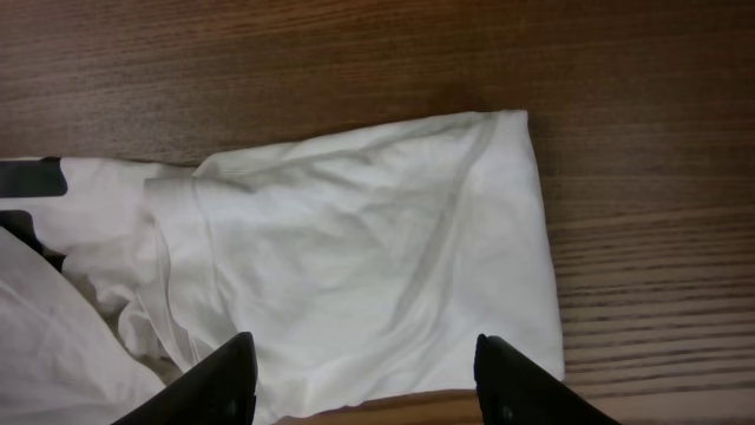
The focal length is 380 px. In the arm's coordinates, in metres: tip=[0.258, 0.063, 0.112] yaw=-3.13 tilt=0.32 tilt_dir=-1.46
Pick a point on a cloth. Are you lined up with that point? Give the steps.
Cloth: pixel (349, 243)
Where the gripper would land: (382, 253)
Error right in the picture ≈ -0.017 m
Error up in the picture ≈ 0.005 m
Picture right, in the arm's axes = (cos(yaw), sin(yaw)) = (cos(-3.13), sin(-3.13)) = (-1.000, -0.012)
Picture up, in the arm's axes = (-sin(yaw), cos(yaw)) = (0.012, -1.000)
Move = error right × picture right + error up × picture up = -0.017 × (-1.000, -0.012) + 0.005 × (0.012, -1.000) = (0.017, -0.005) m
Target = tip + move = (0.258, 0.063) + (0.017, -0.005) = (0.275, 0.058) m
Length of the move = √(0.017² + (-0.005)²) = 0.018 m
Lined up (within 0.02 m)? 0.018 < 0.02, so yes
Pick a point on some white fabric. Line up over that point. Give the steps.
White fabric: pixel (74, 381)
Where the gripper would land: (382, 253)
Error right in the picture ≈ -0.173 m
Error up in the picture ≈ -0.076 m
Picture right, in the arm's axes = (cos(yaw), sin(yaw)) = (cos(-3.13), sin(-3.13)) = (-1.000, -0.012)
Picture up, in the arm's axes = (-sin(yaw), cos(yaw)) = (0.012, -1.000)
Move = error right × picture right + error up × picture up = -0.173 × (-1.000, -0.012) + (-0.076) × (0.012, -1.000) = (0.172, 0.078) m
Target = tip + move = (0.258, 0.063) + (0.172, 0.078) = (0.430, 0.141) m
Length of the move = √(0.172² + 0.078²) = 0.189 m
Already lined up (within 0.02 m)? 0.189 ≥ 0.02, so no
